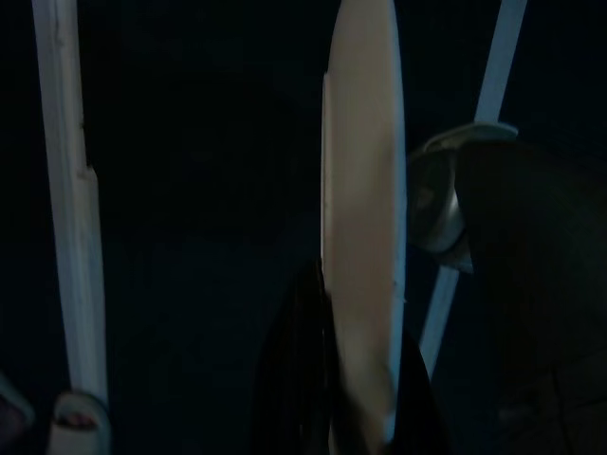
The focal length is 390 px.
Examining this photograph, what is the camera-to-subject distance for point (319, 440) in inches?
2.52

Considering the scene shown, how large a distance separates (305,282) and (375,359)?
0.027 m

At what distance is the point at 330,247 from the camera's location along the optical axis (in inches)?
3.20

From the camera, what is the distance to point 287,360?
0.068 metres

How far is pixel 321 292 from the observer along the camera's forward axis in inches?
3.18

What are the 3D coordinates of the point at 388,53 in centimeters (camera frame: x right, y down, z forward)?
(1.3, -2.7, 6.1)

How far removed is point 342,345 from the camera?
0.229 ft

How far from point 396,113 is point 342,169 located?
0.018m

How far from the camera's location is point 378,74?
63 millimetres

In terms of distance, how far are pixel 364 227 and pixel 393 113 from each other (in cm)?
1.9

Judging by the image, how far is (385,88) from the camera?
61 mm

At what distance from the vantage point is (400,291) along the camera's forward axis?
5.6 cm

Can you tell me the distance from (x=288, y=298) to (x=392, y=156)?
3.9 centimetres

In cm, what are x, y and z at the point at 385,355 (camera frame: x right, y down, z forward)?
(1.2, 2.0, 5.8)

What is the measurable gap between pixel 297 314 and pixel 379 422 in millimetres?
25

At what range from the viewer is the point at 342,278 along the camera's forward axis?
71mm

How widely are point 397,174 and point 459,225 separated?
7.13 inches

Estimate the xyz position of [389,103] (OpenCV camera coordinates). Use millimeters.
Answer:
(13, -19, 60)
